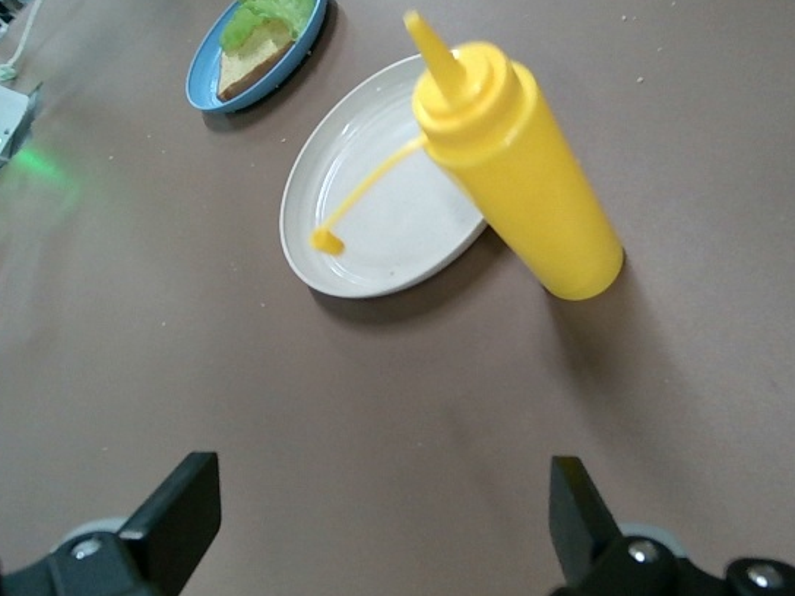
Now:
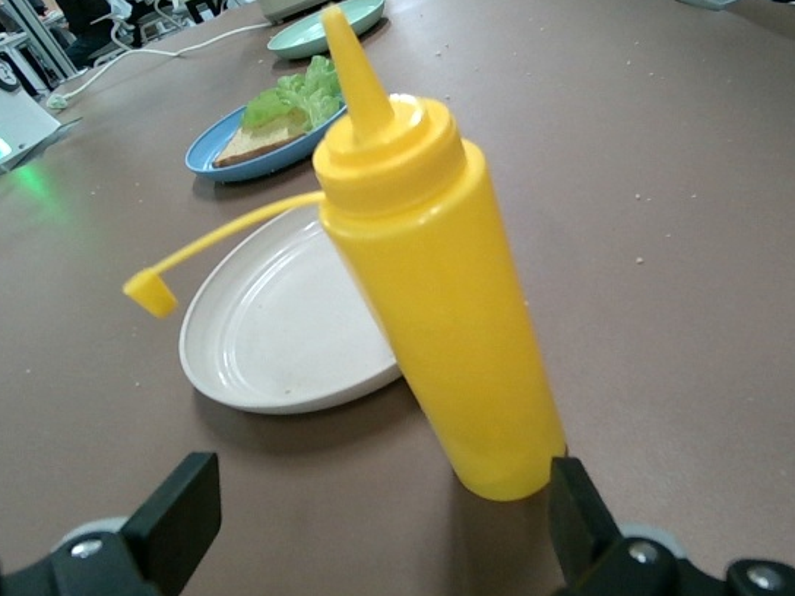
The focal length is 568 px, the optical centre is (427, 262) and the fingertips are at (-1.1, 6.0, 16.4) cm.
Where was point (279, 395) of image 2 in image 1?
[386, 277]
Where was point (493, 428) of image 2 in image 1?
[573, 254]
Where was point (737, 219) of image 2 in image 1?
[715, 17]
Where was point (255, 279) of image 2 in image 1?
[318, 191]
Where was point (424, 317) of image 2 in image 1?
[519, 200]
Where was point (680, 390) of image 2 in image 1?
[697, 180]
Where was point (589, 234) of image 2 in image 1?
[590, 67]
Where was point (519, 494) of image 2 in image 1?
[599, 289]
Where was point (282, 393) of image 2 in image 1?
[388, 275]
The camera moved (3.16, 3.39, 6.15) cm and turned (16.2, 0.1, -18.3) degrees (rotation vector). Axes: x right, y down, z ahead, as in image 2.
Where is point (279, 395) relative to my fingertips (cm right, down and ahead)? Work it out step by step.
Match in image 1: (386, 277)
Lens distortion: small
With the camera's turn undone = (386, 277) rotated by (-16.2, -0.1, 18.3) degrees = (354, 426)
Disparity in x = 354 − 279 = 75 px
Pixels from centre = 354 − 427 = -73 px
Depth = (focal length × move right − pixels from centre × move ahead) / disparity = (568 × 3.16 − (-73) × 6.15) / 75 = (1794.88 − (-448.95)) / 75 = 2243.83 / 75 = 29.9 cm
Right of the camera = (x − centre x) × depth / focal length = (279 − 427) × 29.9 / 568 = -7.8 cm
Down from the camera = (y − centre y) × depth / focal length = (395 − 262) × 29.9 / 568 = 7.0 cm
From the fingertips = (right, down, depth) − fingertips = (-7.8, 7.0, 29.9) − (-1.1, 6.0, 16.4) = (-6.7, 1.0, 13.5) cm
Would the fingertips close on that exact spot? no
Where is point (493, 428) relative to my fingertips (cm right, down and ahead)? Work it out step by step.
Match in image 1: (573, 254)
Lens distortion: small
With the camera's turn undone = (573, 254) rotated by (-16.2, -0.1, 18.3) degrees = (548, 465)
Disparity in x = 548 − 493 = 55 px
Pixels from centre = 548 − 427 = 121 px
Depth = (focal length × move right − pixels from centre × move ahead) / disparity = (568 × 3.16 − 121 × 6.15) / 55 = (1794.88 − 744.15) / 55 = 1050.73 / 55 = 19.1 cm
Right of the camera = (x − centre x) × depth / focal length = (493 − 427) × 19.1 / 568 = 2.2 cm
Down from the camera = (y − centre y) × depth / focal length = (428 − 262) × 19.1 / 568 = 5.6 cm
From the fingertips = (right, down, depth) − fingertips = (2.2, 5.6, 19.1) − (-1.1, 6.0, 16.4) = (3.3, -0.4, 2.7) cm
Would the fingertips close on that exact spot? no
